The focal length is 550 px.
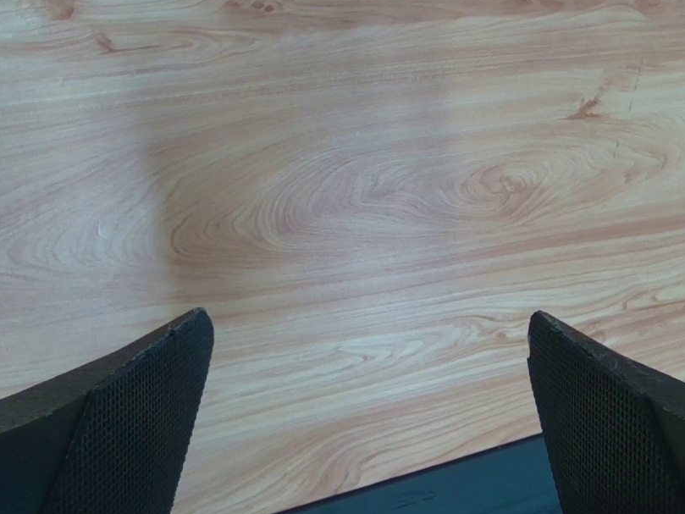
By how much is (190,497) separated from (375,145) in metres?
0.214

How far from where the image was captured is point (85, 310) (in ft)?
0.884

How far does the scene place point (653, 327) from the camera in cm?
36.2

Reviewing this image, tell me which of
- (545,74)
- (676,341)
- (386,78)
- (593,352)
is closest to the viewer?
(593,352)

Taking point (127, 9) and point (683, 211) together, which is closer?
point (127, 9)

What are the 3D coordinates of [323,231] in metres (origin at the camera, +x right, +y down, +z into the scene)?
(-0.010, -0.013, 0.292)

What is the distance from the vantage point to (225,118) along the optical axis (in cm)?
26.9

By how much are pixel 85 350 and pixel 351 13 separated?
21.2cm

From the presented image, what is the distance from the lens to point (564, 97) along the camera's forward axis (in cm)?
31.2

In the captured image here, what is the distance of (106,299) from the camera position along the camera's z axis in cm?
27.1

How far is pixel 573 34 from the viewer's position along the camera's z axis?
0.306m

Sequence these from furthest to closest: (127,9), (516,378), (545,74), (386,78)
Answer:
(516,378) → (545,74) → (386,78) → (127,9)

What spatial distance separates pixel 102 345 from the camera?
0.900 ft

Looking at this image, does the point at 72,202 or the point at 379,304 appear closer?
the point at 72,202

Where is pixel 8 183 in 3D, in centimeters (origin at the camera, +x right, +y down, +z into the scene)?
(-14.9, -3.3, 25.1)

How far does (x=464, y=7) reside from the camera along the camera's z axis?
0.287 metres

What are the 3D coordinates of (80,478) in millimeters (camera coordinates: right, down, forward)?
(-39, 33, 84)

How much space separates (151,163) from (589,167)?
0.249 metres

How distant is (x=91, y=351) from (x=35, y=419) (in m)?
0.213

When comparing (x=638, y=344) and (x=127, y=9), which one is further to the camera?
(x=638, y=344)

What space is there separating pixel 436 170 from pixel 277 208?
90 millimetres

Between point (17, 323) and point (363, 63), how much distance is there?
20.8 centimetres

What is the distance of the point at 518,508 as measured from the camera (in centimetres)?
35.7
